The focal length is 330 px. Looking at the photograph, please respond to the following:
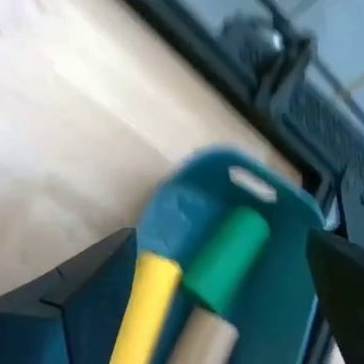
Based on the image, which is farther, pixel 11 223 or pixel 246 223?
pixel 246 223

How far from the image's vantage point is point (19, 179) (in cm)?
16.8

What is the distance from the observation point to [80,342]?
68 millimetres

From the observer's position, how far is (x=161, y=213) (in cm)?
19.9

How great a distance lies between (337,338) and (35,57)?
0.605ft

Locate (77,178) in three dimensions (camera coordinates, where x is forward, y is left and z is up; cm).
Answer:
(18.1, 5.7, 0.2)

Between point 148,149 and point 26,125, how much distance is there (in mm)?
67

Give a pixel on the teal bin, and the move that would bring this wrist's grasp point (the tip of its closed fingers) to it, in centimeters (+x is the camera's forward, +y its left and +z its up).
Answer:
[199,192], offset (10.0, 0.2, 1.2)

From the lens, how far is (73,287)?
6.7cm

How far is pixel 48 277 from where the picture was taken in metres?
0.071

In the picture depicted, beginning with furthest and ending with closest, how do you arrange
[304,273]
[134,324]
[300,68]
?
[300,68], [304,273], [134,324]

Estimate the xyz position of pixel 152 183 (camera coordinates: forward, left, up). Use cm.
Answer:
(20.1, 1.8, -0.1)

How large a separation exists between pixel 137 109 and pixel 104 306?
142 mm

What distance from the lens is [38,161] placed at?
6.79 inches

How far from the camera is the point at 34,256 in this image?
0.551 ft

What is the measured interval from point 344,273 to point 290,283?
0.384ft

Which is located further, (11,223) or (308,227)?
(308,227)

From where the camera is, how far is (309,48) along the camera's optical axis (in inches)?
8.74
